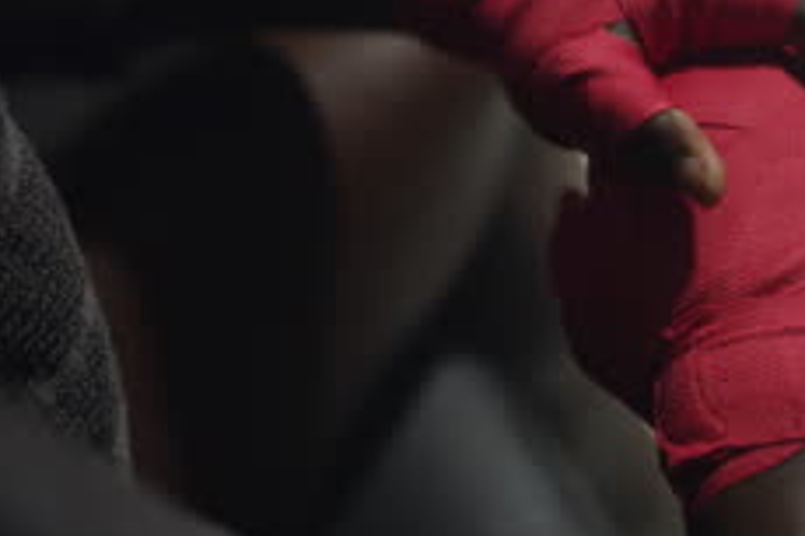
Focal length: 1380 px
**Pick the farther one: pixel (313, 383) or pixel (768, 394).
(a) pixel (313, 383)
(b) pixel (768, 394)**
(a) pixel (313, 383)

**Estimate the distance between the camera and the red boxing wrap near (733, 285).
(a) 0.474 m
(b) 0.953 m
(c) 3.857 m
(d) 1.917 m**
(a) 0.474 m

**Can you tell how far pixel (470, 436) is from the camera?
(a) 0.342 m
(b) 0.983 m
(c) 0.202 m
(d) 0.580 m**
(d) 0.580 m

